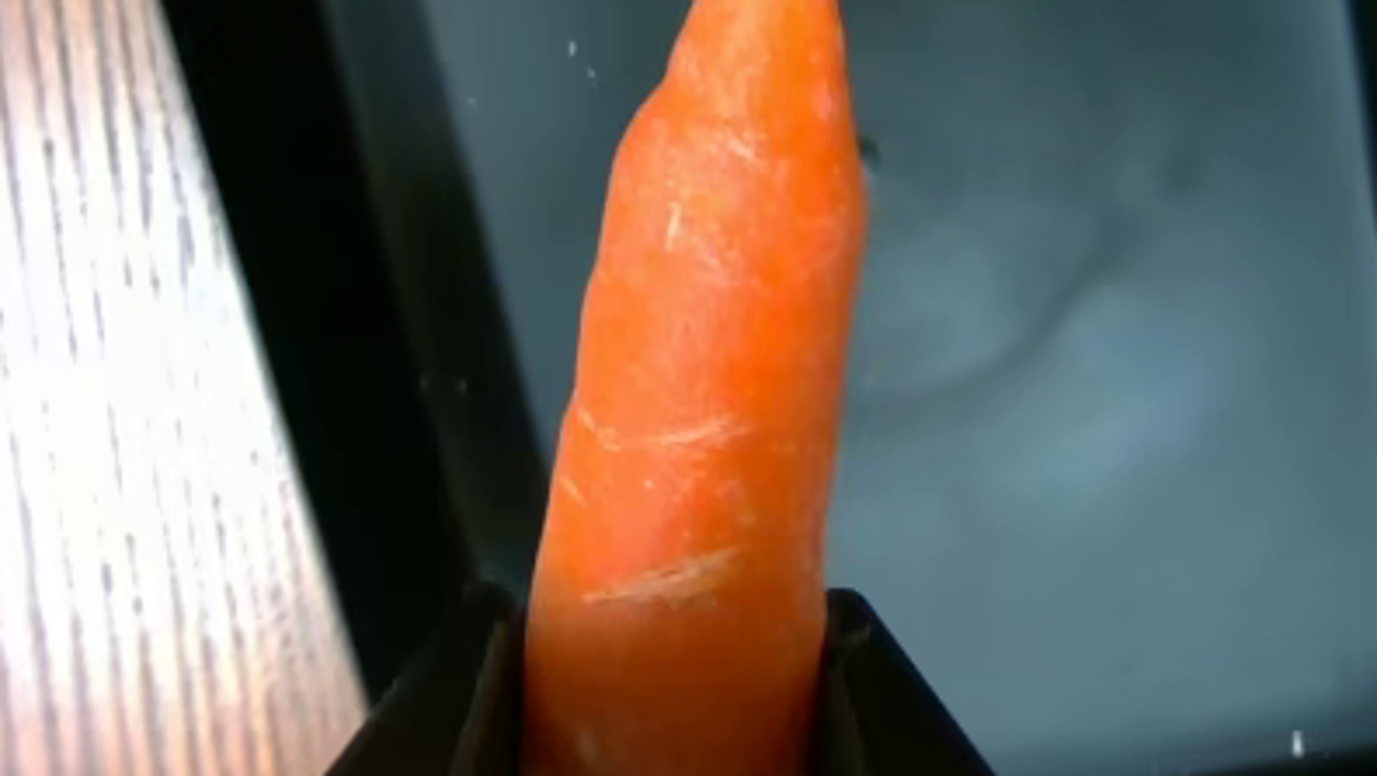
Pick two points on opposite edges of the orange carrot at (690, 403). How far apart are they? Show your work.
Physical size ≈ 2.0 cm
Edges: (574, 392), (837, 417)
Size in pixels = √((837 - 574)² + (417 - 392)²) = 264 px
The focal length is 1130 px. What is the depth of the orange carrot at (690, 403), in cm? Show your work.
Depth = focal length · physical size / size in pixels = 1130 · 2.0 / 264 = 8.6 cm
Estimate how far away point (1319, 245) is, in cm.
19.4
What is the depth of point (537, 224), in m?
0.20
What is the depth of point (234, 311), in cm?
21.0
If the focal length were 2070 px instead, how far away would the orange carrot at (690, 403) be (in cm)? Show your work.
Depth = focal length · physical size / size in pixels = 2070 · 2.0 / 264 = 15.7 cm
